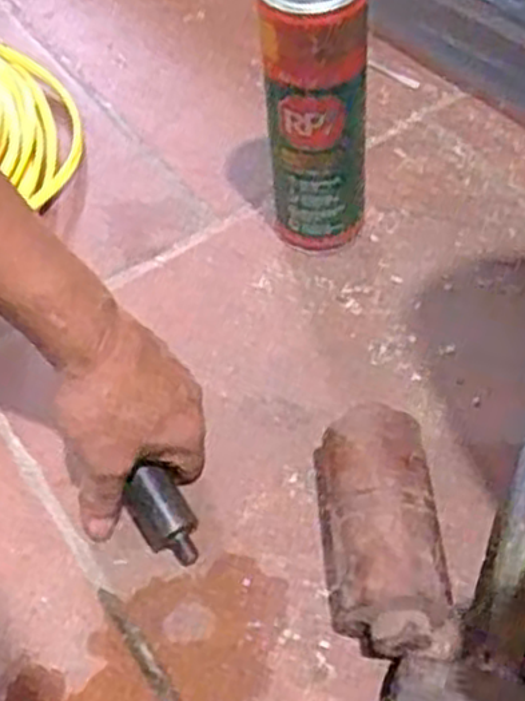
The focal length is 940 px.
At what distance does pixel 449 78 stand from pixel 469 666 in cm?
49.6

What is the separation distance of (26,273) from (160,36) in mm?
482

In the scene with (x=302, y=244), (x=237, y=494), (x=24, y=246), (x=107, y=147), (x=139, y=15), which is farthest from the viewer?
(x=139, y=15)

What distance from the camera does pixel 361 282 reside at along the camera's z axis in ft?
2.153

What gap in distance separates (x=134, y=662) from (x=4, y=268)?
0.742 ft

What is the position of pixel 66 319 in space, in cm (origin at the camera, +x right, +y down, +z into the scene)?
(-9.5, -1.5, 45.6)

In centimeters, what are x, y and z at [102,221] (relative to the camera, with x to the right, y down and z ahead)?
(-12.2, -9.8, 71.3)

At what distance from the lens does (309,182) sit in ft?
2.026

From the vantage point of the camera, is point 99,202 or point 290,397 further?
point 99,202

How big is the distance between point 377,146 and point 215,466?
315 millimetres

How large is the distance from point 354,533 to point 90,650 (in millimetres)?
160

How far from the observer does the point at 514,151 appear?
2.392 feet

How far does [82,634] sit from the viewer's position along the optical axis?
51.9cm

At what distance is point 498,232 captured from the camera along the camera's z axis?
26.77 inches

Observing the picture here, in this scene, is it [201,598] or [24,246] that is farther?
[201,598]

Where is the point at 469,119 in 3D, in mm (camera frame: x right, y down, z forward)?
(165, -184, 751)

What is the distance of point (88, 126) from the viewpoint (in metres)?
0.780

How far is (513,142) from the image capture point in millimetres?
734

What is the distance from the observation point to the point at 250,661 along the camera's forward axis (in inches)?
19.89

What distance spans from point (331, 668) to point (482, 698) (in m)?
0.083

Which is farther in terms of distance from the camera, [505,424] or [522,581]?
[505,424]

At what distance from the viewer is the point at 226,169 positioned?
2.413ft

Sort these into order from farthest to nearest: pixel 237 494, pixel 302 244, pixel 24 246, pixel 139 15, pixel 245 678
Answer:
pixel 139 15, pixel 302 244, pixel 237 494, pixel 245 678, pixel 24 246
